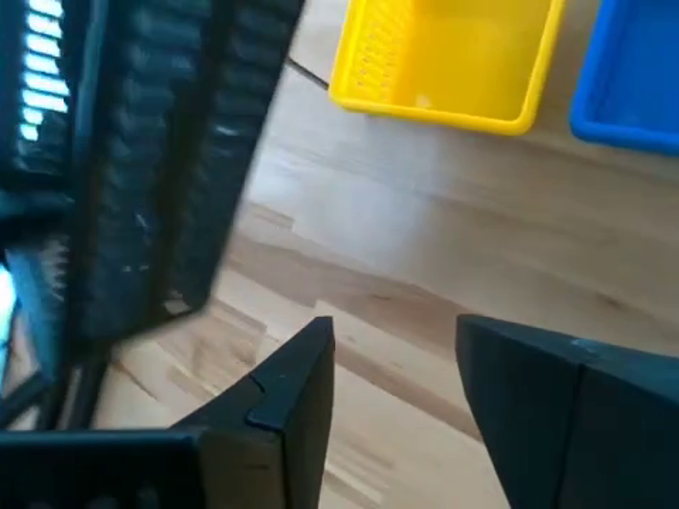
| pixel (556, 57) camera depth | 0.31 meters |
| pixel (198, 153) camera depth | 0.13 meters |
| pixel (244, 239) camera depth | 0.43 meters |
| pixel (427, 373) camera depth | 0.35 meters |
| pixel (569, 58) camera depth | 0.31 meters |
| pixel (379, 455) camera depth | 0.36 meters |
